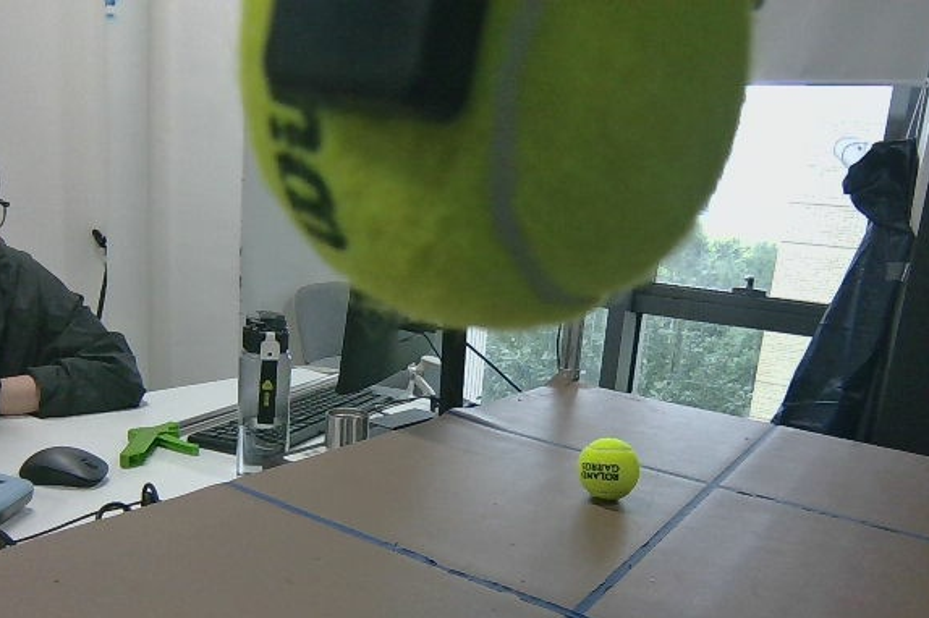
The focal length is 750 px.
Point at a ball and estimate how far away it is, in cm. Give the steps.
Location: (607, 465)
Endpoints: (609, 439), (609, 500)
Span in the image = 500 − 439 = 61 px
Real span ≈ 6.6 cm
Depth = focal length × real span ÷ span in the image = 750 × 6.6 ÷ 61 = 81.1 cm
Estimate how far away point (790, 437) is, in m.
1.179
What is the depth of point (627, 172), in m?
0.094
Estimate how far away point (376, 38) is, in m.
0.076
